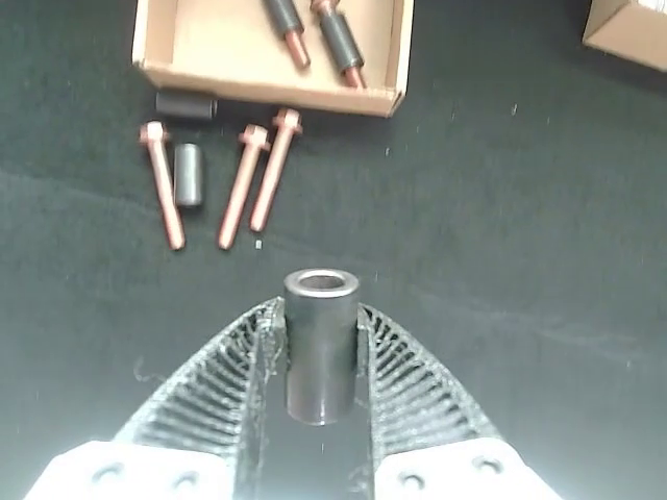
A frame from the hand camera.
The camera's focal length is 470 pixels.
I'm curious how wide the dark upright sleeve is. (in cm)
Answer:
About 1.8 cm.
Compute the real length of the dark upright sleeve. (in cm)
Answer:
Maybe 4.2 cm.
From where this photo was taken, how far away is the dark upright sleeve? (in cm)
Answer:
I'd estimate 12.1 cm.
